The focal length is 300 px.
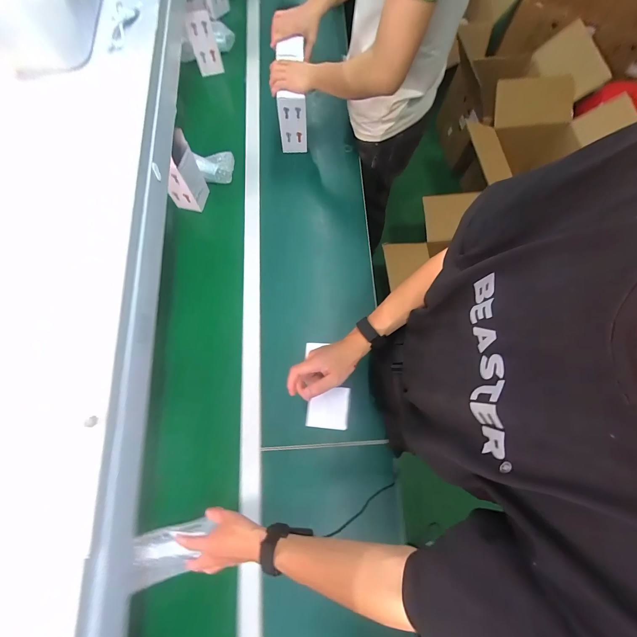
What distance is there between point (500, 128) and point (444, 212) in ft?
2.059

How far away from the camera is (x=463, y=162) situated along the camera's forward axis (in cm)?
169.9

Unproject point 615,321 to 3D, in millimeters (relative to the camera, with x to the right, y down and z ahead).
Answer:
(197, 2, 196)

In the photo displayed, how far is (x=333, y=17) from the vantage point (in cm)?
84.0

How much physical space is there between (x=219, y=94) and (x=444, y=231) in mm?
1016

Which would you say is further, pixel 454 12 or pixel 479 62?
pixel 479 62

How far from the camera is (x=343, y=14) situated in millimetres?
891

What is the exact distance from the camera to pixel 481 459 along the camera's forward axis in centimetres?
28.9

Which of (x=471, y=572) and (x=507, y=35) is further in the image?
(x=507, y=35)

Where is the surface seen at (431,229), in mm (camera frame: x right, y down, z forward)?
(499, -397, 1312)

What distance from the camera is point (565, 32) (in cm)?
160.2

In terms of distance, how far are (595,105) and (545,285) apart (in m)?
1.949

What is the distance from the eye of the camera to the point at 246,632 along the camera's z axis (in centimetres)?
61.1

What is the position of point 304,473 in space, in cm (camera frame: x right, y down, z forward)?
(-3.4, 37.2, 70.7)

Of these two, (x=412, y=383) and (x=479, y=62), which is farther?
(x=479, y=62)

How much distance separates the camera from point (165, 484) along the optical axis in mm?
652

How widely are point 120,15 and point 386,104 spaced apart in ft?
1.864

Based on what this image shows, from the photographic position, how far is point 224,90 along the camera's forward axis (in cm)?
100.1

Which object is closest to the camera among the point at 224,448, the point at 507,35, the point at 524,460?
the point at 524,460

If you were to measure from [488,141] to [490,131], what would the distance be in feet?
0.141

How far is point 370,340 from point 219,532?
37.9cm

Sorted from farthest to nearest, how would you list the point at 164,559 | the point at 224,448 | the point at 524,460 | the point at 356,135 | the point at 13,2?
the point at 356,135 → the point at 224,448 → the point at 164,559 → the point at 13,2 → the point at 524,460

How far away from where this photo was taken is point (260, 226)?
90.3cm
